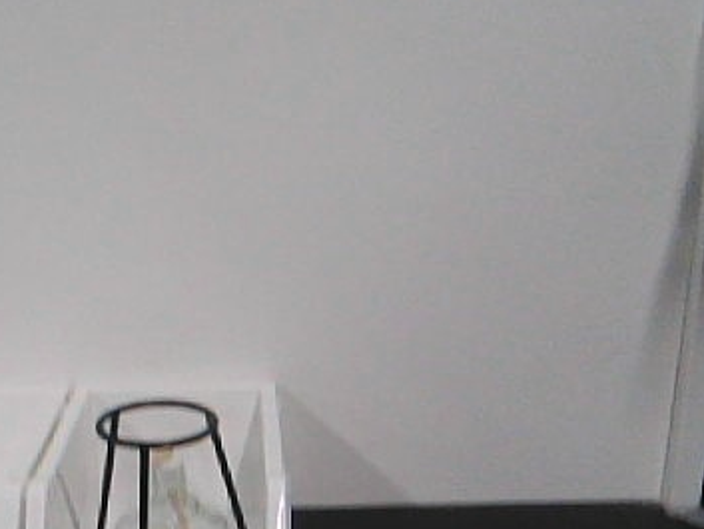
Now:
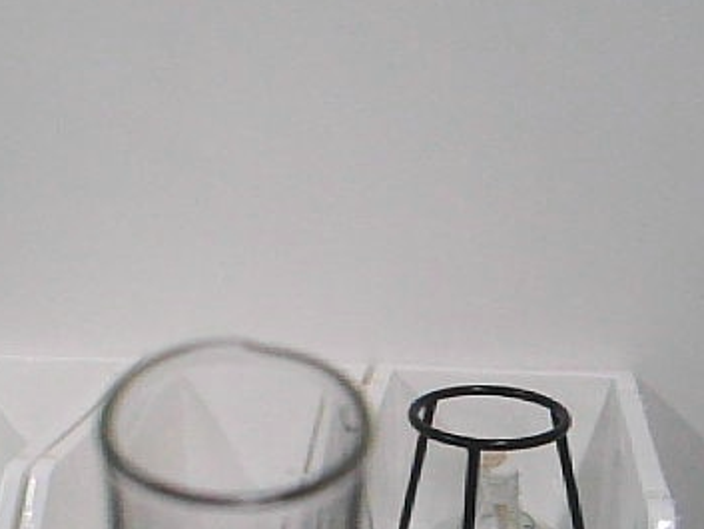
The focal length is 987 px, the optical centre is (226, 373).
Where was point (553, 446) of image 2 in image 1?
[209, 442]
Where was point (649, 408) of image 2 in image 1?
[289, 408]
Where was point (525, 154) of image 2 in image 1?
[180, 212]
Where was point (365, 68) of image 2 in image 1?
[47, 141]
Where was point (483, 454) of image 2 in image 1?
[153, 453]
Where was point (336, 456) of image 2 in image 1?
moved
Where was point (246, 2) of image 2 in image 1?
out of view
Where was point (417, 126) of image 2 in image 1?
[94, 189]
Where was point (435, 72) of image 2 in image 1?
[104, 146]
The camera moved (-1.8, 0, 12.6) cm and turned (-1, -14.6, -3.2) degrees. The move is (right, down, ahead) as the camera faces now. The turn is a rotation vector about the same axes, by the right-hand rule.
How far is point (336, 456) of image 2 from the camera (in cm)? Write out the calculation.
In image 1: it moved, so can't triangulate
Depth by eye: about 10.0 cm
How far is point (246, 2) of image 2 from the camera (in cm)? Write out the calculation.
In image 1: out of view, so can't triangulate
Depth by eye: about 59.7 cm
